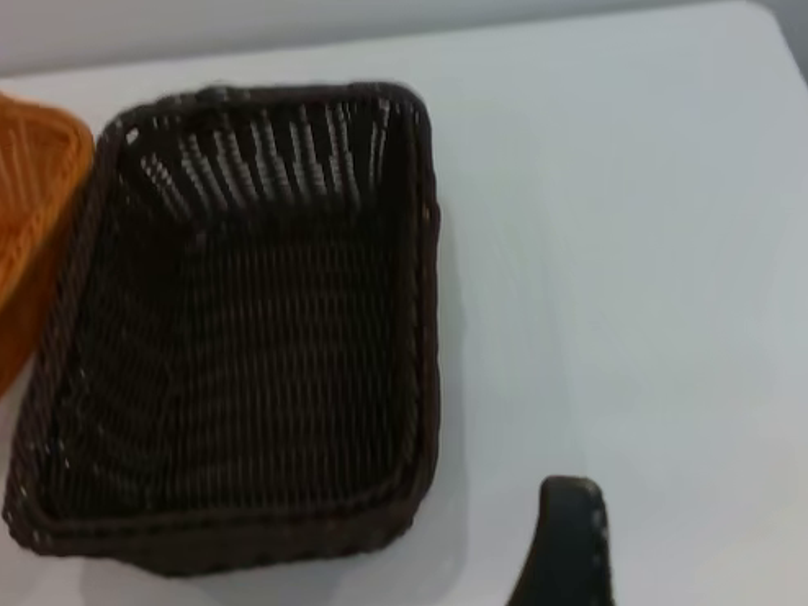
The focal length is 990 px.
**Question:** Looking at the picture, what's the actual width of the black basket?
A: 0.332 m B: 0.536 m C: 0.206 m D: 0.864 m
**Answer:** C

